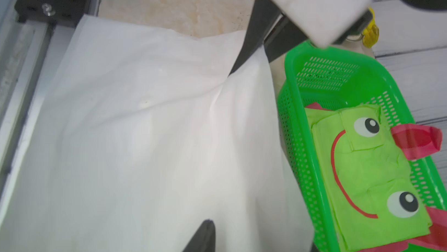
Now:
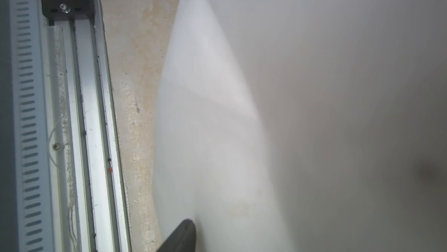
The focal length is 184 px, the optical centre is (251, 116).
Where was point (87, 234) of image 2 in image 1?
out of view
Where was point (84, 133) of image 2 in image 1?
[7, 171]
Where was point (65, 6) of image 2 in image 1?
[49, 8]
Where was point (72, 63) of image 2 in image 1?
[30, 72]
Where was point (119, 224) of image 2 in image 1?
out of view
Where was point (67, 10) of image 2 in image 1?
[50, 13]
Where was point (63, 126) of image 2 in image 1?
out of view
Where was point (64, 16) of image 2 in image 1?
[44, 18]
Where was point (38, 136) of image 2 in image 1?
out of view
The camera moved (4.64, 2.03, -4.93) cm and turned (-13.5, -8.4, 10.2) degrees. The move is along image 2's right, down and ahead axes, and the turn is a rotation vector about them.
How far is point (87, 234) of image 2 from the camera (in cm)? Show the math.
In image 1: out of view, so can't triangulate
Depth ≈ 26.6 cm
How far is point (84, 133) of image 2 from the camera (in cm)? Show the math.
In image 1: (7, 171)
Lens distortion: small, but non-square pixels can throw off triangulation
Depth ≈ 29.4 cm
